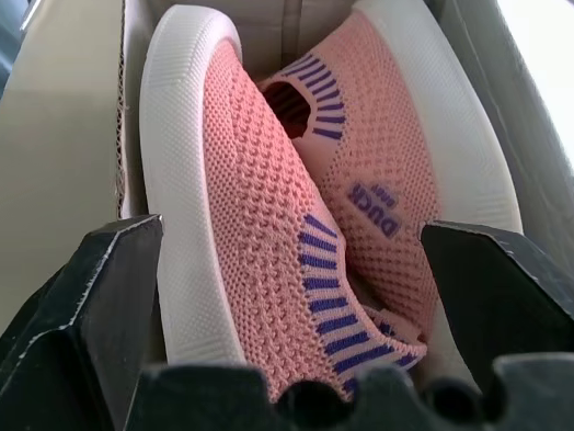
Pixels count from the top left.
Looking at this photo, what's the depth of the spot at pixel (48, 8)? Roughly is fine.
Roughly 24 cm from the viewpoint.
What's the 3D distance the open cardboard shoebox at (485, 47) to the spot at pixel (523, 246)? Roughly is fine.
approx 10 cm
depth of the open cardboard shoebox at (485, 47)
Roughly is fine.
It's about 15 cm away.
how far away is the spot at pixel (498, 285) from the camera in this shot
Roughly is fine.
About 7 cm.
